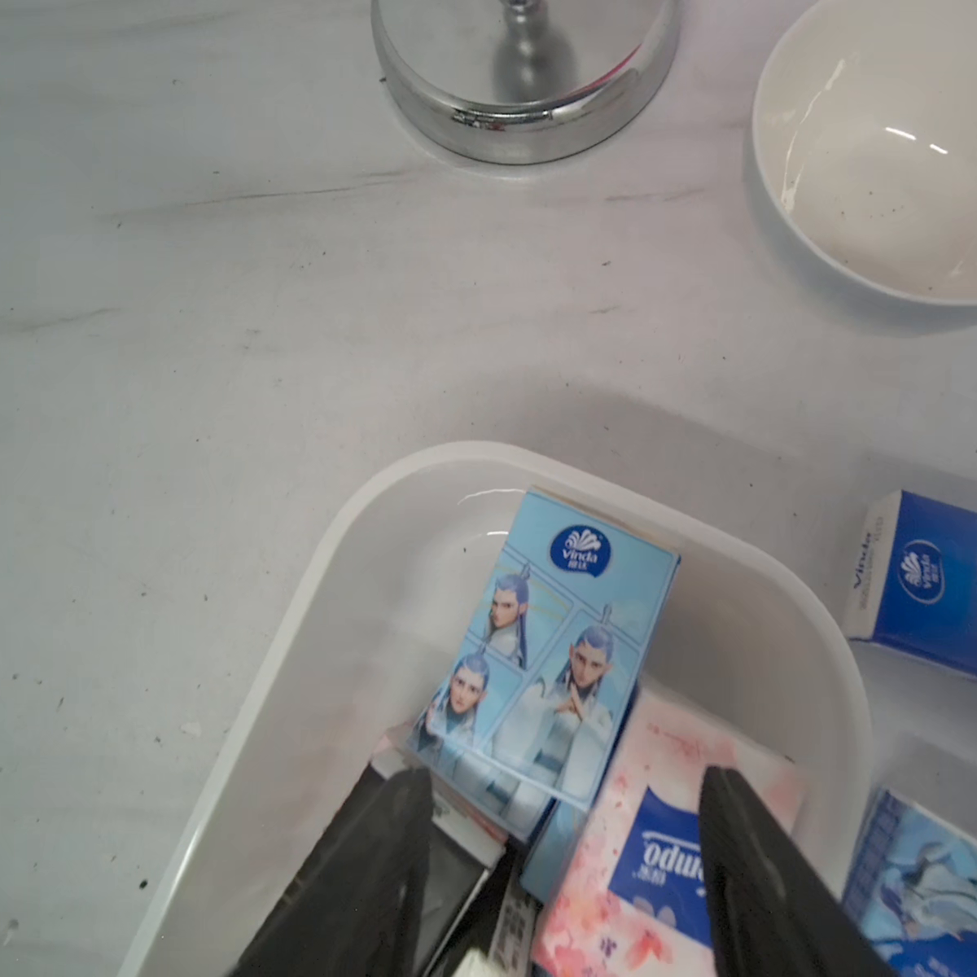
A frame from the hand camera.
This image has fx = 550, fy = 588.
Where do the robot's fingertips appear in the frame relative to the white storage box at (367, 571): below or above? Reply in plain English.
In the frame, the robot's fingertips are below the white storage box at (367, 571).

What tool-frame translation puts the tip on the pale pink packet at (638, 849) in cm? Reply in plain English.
Looks like 1.9 centimeters right, 6.1 centimeters down and 3.0 centimeters forward.

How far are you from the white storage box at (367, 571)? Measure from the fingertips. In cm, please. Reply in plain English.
It measures 12.0 centimeters.

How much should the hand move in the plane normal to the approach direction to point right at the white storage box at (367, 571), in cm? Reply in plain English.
The alignment correction needed for the white storage box at (367, 571) in the end effector's frame is 7.1 centimeters left and 2.1 centimeters down.

